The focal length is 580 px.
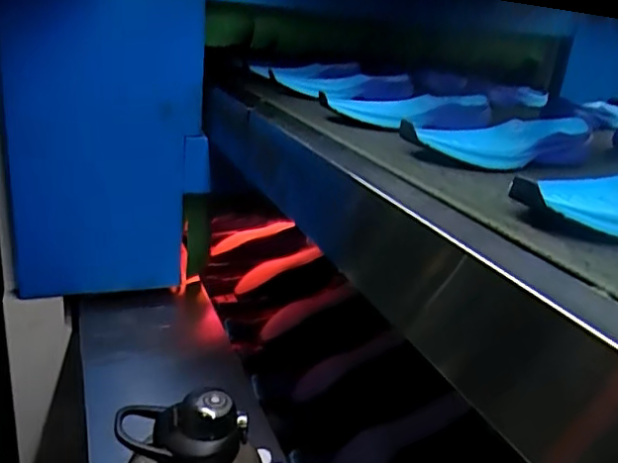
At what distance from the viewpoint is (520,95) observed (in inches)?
44.44

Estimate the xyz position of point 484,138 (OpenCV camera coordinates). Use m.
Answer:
(0.207, -0.109, 0.681)

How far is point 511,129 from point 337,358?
1.534 ft

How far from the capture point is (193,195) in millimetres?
971

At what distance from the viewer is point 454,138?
25.65 inches

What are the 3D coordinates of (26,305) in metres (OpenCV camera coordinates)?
(-0.452, 0.118, 0.923)

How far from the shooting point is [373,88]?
3.322 ft

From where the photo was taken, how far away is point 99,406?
78.5 cm

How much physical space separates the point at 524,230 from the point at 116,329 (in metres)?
0.686

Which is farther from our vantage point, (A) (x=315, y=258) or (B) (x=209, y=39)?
(A) (x=315, y=258)

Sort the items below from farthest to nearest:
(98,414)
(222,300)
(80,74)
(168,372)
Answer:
(222,300), (168,372), (98,414), (80,74)

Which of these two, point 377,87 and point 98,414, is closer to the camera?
point 98,414

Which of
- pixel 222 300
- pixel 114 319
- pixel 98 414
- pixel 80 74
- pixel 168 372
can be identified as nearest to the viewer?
pixel 80 74

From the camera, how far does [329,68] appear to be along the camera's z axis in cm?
115.9

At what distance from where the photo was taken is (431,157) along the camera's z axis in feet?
2.200

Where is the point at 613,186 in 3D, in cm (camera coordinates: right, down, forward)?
(27.1, -4.0, 51.4)

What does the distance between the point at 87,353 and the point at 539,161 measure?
0.691m

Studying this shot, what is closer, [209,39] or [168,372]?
[168,372]

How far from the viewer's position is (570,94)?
1.287m

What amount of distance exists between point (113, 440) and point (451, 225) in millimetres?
508

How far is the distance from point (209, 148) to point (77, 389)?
0.499 m

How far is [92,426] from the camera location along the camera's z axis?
0.738 metres

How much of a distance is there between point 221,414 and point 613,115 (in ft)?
2.919
